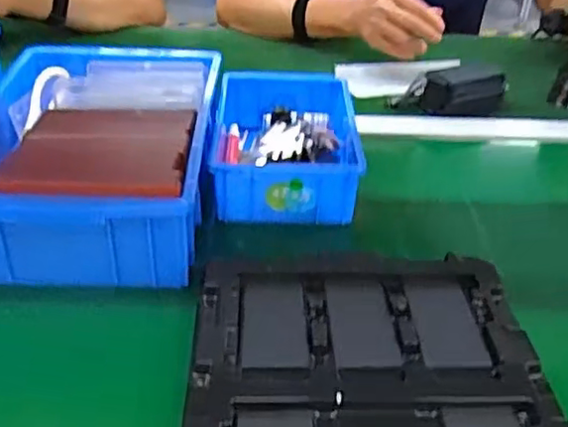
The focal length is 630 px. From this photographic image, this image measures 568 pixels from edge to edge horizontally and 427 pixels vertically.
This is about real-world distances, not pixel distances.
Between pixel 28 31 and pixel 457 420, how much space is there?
2.571ft

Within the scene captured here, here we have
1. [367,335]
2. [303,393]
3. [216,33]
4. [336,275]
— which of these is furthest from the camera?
[216,33]

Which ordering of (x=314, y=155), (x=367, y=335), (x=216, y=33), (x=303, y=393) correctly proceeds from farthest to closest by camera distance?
(x=216, y=33), (x=314, y=155), (x=367, y=335), (x=303, y=393)

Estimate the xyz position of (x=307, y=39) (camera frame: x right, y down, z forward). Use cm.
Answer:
(3.5, -25.2, 91.7)

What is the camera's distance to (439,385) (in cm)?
38.5

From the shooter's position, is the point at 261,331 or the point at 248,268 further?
the point at 248,268

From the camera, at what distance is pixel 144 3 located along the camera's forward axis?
0.979 metres

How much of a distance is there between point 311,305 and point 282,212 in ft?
0.437

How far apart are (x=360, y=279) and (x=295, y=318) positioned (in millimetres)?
64

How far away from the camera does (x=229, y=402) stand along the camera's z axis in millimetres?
368

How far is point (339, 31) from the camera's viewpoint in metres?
0.878

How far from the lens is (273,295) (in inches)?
17.88

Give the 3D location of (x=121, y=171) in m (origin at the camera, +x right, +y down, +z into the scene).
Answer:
(-0.140, -0.036, 0.542)

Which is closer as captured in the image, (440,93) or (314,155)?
(314,155)

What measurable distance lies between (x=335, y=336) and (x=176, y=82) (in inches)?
12.38

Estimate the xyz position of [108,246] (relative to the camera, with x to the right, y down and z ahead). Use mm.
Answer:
(-129, 24, 463)

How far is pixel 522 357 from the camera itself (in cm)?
40.3

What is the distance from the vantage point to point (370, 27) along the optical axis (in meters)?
0.816

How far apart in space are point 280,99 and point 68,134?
0.249m

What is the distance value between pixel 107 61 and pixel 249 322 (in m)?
0.361

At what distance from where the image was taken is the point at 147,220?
1.505 feet

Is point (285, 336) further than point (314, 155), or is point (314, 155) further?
point (314, 155)

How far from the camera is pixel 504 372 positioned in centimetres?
39.1
